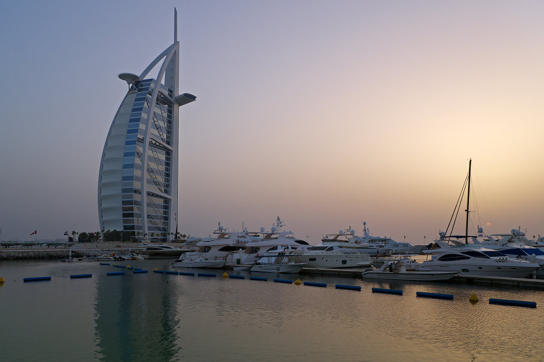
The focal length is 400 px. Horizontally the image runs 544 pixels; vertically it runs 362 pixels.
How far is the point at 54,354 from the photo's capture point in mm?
16870

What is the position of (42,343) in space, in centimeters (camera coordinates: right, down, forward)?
(-1062, 754, 1840)

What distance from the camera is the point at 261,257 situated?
52518 mm

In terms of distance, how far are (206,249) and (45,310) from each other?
38.9 metres

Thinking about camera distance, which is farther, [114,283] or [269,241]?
[269,241]

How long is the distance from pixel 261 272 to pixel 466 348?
33.5 meters

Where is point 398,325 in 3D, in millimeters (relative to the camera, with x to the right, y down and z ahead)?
(6818, 7822, 21423)

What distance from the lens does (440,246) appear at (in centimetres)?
7128

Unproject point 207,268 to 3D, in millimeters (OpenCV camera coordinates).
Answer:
(-9270, 12562, 57130)

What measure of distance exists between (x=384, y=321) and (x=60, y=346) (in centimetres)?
1658

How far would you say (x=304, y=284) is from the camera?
38.3 metres

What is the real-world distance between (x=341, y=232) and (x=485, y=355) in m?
59.7

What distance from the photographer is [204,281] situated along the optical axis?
42510 mm

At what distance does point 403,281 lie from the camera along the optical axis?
128ft

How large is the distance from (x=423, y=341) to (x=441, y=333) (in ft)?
6.74

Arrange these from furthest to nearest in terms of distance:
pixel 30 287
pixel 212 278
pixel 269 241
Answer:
pixel 269 241
pixel 212 278
pixel 30 287

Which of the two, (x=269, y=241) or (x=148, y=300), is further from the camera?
(x=269, y=241)

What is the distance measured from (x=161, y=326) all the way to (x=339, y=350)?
981 centimetres

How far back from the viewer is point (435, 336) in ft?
63.6

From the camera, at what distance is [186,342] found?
1839 centimetres

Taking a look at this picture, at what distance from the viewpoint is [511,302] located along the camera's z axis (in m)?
26.6

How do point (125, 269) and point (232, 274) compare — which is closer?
point (232, 274)

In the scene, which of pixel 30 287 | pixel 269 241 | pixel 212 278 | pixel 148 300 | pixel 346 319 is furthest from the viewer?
pixel 269 241
